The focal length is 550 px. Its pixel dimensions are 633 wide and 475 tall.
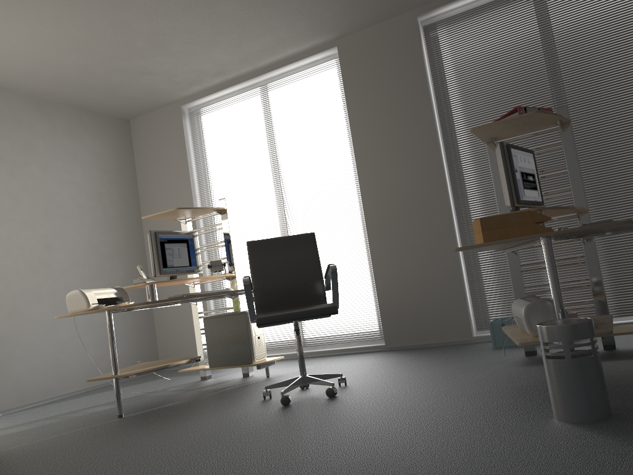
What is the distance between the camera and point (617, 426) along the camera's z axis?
6.39ft

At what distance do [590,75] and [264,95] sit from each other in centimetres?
308

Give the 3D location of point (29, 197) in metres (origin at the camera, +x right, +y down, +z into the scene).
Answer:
(-2.75, -0.38, 5.25)

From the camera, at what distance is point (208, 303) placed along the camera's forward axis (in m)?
6.03

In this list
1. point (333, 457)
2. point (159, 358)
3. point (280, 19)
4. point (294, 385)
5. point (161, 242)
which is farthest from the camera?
point (159, 358)

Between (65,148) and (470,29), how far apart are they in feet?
13.7

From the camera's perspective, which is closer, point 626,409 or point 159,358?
point 626,409

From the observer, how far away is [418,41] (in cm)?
491

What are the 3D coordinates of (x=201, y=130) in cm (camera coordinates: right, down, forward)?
(-129, -120, 618)

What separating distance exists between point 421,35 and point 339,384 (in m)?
3.24

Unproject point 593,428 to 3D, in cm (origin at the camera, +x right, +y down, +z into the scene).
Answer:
(99, 68, 196)

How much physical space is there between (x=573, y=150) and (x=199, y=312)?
131 inches

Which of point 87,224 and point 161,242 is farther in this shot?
point 87,224

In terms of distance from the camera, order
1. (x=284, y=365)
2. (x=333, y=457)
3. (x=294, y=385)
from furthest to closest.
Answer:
(x=284, y=365) → (x=294, y=385) → (x=333, y=457)

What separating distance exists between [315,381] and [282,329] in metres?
2.41

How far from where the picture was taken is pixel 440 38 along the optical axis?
16.0 feet

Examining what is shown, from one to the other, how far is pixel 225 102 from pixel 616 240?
4126 millimetres

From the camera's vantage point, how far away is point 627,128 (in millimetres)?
4184

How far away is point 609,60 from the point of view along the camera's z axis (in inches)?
168

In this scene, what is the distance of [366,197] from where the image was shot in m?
5.12

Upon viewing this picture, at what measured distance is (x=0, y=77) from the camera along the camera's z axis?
16.4 feet

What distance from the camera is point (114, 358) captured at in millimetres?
3674

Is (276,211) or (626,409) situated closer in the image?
(626,409)
